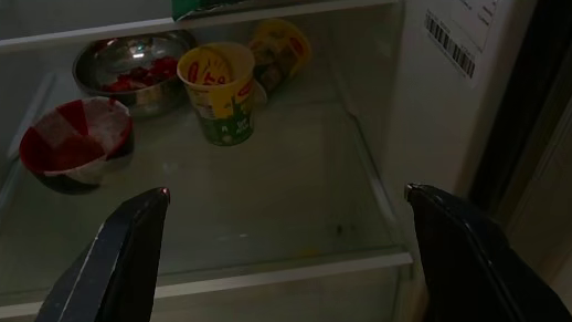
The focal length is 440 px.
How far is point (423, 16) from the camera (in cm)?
31.6
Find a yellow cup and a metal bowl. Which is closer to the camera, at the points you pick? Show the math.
Yellow cup: at (222, 106), depth: about 48.6 cm
Metal bowl: at (102, 60), depth: about 60.8 cm
Depths: 48.6 < 60.8
Closer to the camera: yellow cup
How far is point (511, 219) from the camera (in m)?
0.264
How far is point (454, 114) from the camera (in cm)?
29.3
